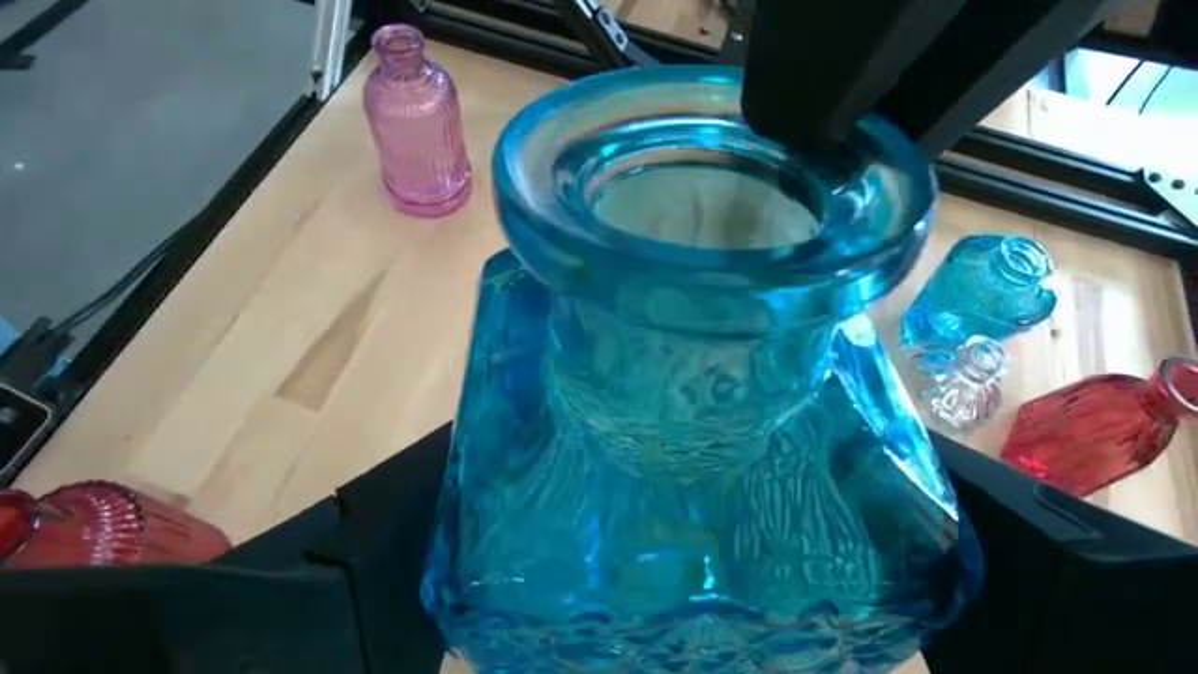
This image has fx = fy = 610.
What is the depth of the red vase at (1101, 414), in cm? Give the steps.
Real size ~ 6.0 cm
Endpoints: (1087, 378), (1126, 475)
Size in the image = sqrt((1126 - 1087)**2 + (475 - 378)**2) = 105 px
Distance from the camera = focal length * real size / size in the image = 610 * 6.0 / 105 = 34.9 cm
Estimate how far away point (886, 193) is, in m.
0.069
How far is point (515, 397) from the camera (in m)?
0.081
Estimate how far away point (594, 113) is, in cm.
8.2
